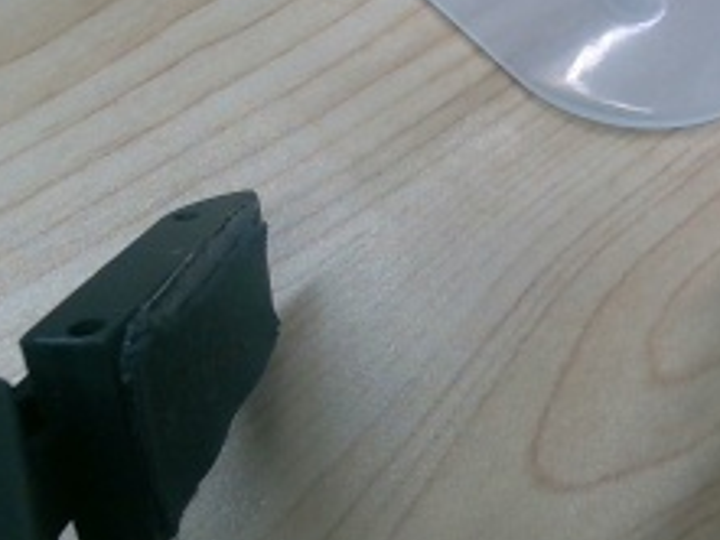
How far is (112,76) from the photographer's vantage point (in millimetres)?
132

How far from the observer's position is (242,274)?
0.09m

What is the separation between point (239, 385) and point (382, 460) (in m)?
0.02

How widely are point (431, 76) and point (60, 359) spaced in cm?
7.8

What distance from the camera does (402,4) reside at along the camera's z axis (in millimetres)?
129

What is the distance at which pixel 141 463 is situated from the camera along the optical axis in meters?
0.07

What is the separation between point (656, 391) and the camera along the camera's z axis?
3.75 inches

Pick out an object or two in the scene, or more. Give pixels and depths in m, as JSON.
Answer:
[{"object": "box", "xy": [649, 11], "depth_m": 0.120}]

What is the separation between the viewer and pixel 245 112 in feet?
0.41

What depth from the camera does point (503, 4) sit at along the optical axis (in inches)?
4.91

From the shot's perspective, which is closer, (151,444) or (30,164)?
(151,444)

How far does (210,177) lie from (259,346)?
3.4 centimetres

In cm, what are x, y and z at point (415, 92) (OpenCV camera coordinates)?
(1.0, -3.0, 12.1)

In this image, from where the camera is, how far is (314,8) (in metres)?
0.13

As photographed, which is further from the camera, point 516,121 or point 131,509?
point 516,121

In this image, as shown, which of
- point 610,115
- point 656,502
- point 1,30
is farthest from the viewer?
point 1,30

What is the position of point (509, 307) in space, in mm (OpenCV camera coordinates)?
(22, 6, 104)

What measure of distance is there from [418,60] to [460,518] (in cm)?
7.6
